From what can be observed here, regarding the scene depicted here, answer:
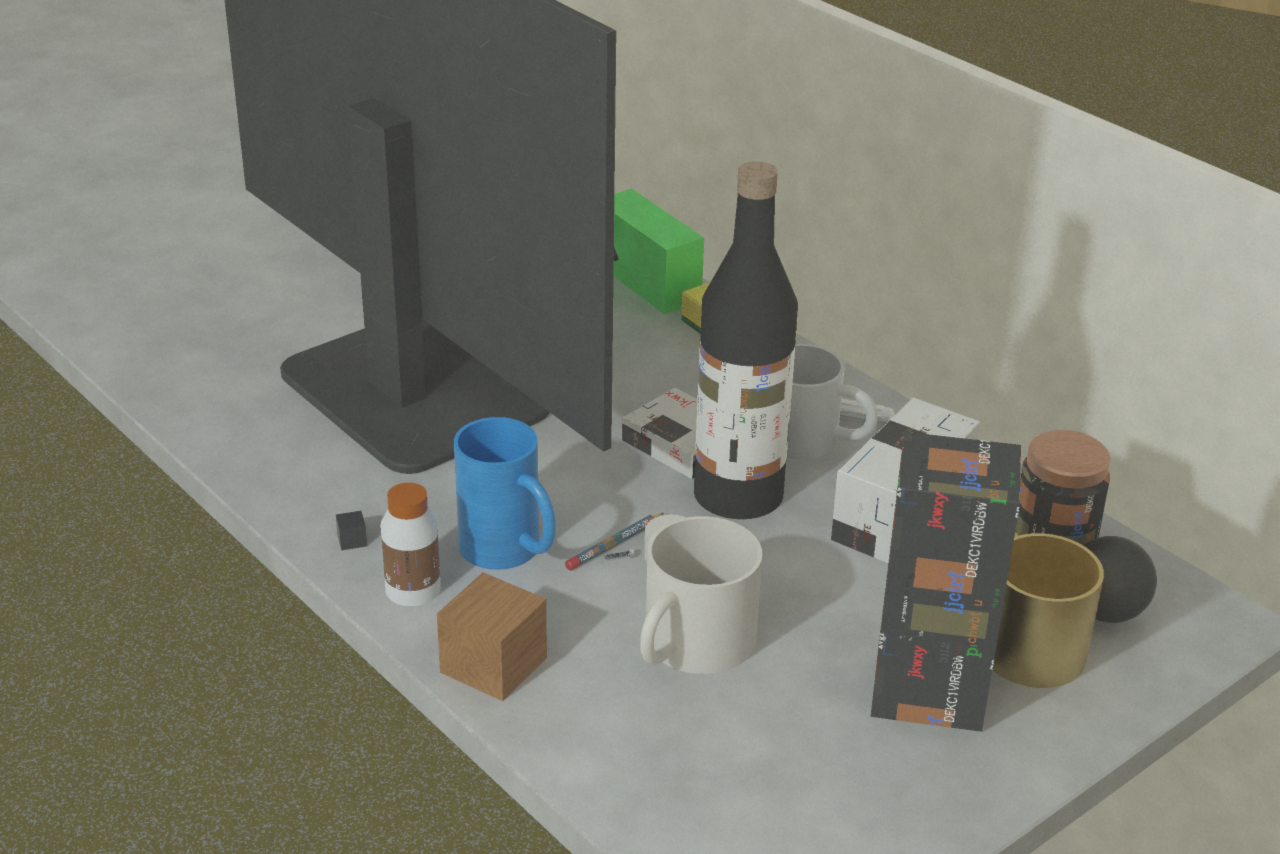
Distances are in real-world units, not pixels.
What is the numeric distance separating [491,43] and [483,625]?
1.407 feet

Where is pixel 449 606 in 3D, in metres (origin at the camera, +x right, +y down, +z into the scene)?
(-0.138, 0.130, 1.354)

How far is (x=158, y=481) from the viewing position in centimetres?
299.5

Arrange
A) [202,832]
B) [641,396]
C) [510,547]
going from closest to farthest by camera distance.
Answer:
1. [510,547]
2. [641,396]
3. [202,832]

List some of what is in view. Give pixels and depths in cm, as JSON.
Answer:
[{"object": "box", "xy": [946, 579], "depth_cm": 126.7}, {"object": "ball", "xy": [1123, 578], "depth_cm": 139.9}]

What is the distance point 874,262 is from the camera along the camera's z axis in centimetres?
219.0

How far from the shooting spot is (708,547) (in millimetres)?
1420

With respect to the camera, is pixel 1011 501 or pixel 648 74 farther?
pixel 648 74

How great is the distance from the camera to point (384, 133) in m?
1.502

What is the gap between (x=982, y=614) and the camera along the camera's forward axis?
4.194ft

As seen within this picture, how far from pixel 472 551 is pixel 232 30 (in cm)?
57.4

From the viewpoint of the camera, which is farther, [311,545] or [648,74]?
[648,74]

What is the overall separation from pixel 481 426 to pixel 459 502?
0.063 m

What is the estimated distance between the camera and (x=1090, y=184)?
189.7cm

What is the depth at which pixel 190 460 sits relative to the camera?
1597mm

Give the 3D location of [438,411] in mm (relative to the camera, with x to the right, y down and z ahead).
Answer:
(-178, -14, 1648)

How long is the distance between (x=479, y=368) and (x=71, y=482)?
59.02 inches

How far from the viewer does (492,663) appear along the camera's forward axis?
1.341 m
